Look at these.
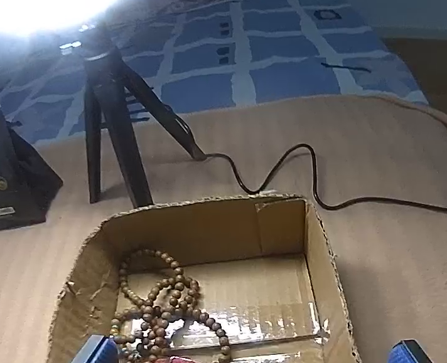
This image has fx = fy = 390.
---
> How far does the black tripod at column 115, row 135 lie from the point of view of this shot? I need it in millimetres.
312
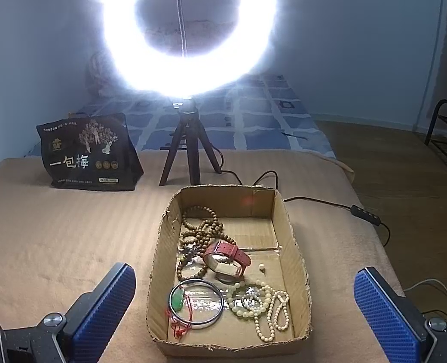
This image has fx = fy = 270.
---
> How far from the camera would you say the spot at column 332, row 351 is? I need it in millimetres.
256
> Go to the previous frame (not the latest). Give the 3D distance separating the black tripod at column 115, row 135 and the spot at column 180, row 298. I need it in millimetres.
143
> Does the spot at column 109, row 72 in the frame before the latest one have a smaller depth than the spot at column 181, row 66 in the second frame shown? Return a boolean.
True
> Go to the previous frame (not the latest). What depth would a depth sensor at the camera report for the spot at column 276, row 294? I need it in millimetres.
276
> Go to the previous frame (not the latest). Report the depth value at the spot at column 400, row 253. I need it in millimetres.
291
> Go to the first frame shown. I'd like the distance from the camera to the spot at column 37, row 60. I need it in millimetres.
951
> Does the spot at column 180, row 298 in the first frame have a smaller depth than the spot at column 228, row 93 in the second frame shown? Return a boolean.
True
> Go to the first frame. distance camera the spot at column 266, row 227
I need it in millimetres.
289
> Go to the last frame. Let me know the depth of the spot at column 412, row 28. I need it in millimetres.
1260
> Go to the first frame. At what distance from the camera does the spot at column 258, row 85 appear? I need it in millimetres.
566
